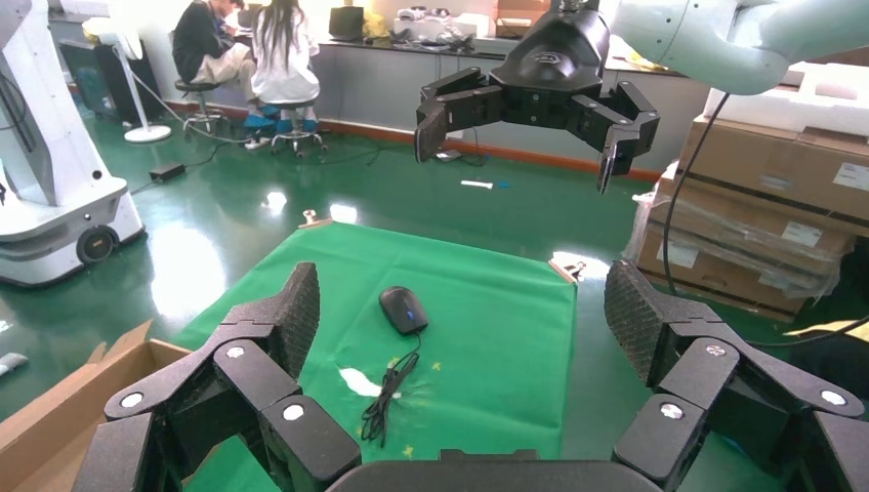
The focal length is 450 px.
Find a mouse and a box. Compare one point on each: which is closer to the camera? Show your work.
Mouse: at (400, 301), depth ≈ 72.4 cm
Box: at (794, 173), depth ≈ 155.5 cm
Comparison: 72.4 < 155.5
Closer: mouse
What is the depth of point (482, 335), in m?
0.706
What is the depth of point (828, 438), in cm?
8.0
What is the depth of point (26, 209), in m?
2.064
